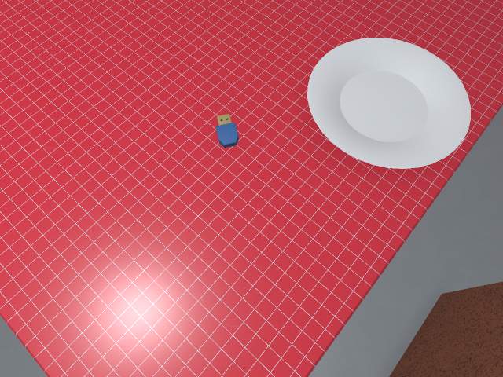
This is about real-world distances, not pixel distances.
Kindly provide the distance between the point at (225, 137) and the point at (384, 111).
0.153 meters
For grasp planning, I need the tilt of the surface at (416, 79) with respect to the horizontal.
27 deg
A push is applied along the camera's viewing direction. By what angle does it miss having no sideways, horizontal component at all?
23 deg
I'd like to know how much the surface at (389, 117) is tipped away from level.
0 deg
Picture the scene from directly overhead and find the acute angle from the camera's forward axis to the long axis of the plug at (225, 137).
12 deg
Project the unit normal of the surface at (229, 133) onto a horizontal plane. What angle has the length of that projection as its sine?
1 deg
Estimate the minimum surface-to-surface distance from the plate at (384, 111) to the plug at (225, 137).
0.069 meters
